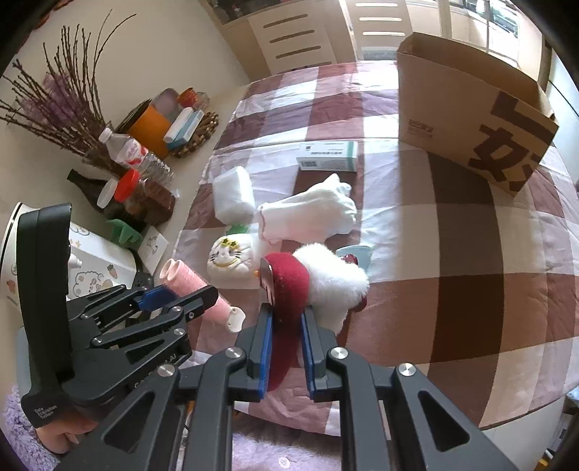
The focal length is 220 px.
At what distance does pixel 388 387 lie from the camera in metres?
0.07

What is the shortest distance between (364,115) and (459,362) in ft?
1.40

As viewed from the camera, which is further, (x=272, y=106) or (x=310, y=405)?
(x=272, y=106)

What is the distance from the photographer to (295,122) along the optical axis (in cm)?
39.8

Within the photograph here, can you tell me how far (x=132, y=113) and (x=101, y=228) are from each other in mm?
345

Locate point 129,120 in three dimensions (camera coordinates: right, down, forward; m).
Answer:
(-0.429, -0.363, 0.425)

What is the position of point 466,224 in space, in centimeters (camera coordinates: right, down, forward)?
(24.7, -3.7, 22.5)

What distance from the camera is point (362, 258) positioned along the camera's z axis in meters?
0.24

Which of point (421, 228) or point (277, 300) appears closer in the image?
point (277, 300)

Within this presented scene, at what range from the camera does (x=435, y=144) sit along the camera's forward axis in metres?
0.25

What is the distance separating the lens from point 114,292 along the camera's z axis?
0.15 m

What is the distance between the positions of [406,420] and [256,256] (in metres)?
0.29

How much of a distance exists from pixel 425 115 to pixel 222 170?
378mm

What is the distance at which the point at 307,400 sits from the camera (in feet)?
0.74

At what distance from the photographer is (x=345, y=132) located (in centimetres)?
34.5

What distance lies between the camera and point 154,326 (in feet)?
0.38

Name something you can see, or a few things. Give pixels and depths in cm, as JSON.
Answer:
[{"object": "checked cloth", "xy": [460, 232], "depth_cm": 22.7}]
